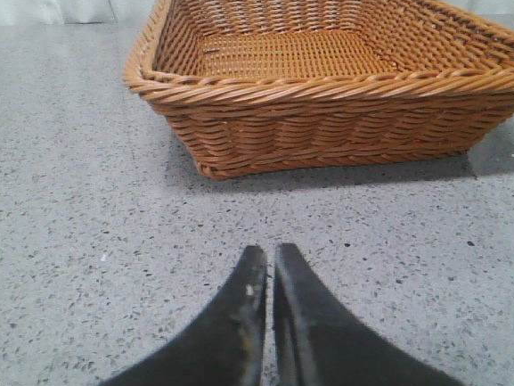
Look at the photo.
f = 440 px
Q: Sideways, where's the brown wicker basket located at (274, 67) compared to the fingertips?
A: 1.0 cm to the right
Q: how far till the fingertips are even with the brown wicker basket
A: Around 31.8 cm
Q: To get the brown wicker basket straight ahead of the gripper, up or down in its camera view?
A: Up
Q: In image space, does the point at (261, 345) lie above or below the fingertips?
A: Below
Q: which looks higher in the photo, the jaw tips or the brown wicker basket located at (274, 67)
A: The brown wicker basket located at (274, 67)
